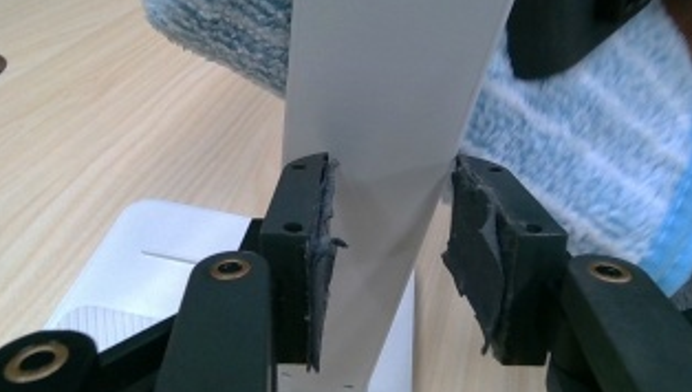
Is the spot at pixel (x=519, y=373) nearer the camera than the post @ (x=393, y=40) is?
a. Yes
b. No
b
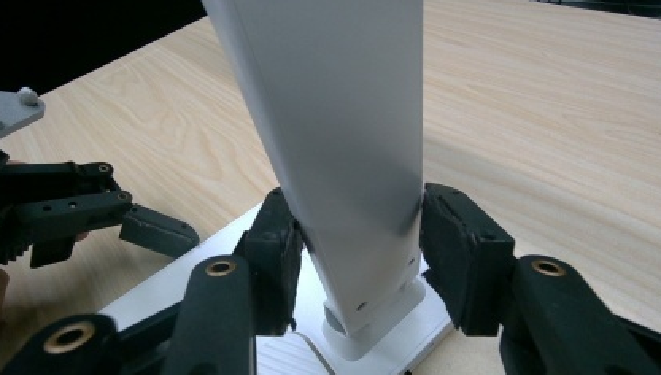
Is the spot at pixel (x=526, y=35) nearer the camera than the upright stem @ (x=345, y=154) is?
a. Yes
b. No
b
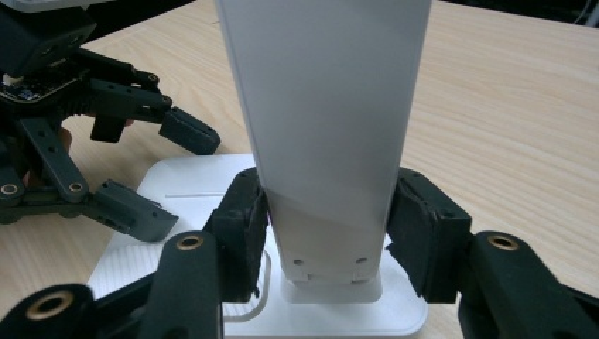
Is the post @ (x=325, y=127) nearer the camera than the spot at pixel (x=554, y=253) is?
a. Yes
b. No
a
